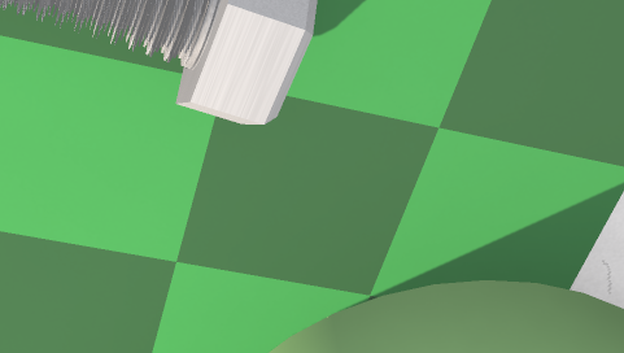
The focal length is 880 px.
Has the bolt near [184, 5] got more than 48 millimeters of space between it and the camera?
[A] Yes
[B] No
[A]
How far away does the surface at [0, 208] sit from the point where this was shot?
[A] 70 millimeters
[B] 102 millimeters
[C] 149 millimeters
[C]
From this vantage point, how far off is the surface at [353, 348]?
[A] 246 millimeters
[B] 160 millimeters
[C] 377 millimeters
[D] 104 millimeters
[B]
